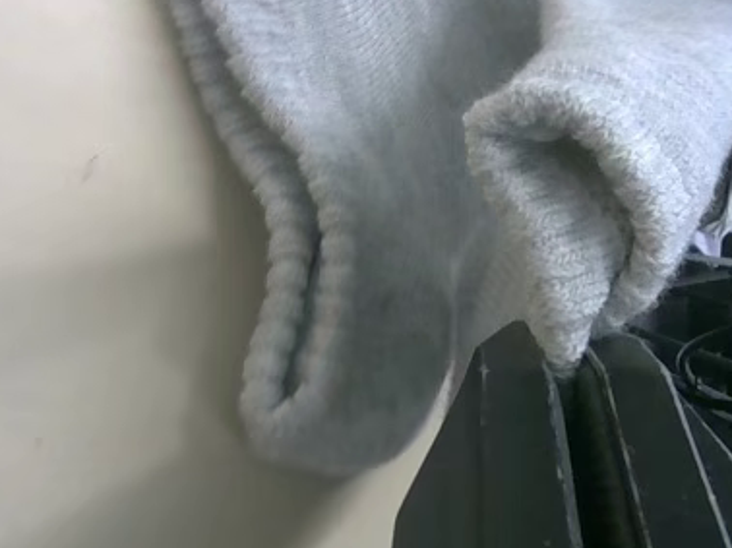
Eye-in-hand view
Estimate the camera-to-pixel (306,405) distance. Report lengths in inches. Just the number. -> 4.0
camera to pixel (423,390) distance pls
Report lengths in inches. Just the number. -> 4.8
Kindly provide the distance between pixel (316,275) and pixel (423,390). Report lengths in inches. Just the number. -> 1.1
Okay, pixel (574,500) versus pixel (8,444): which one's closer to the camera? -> pixel (574,500)
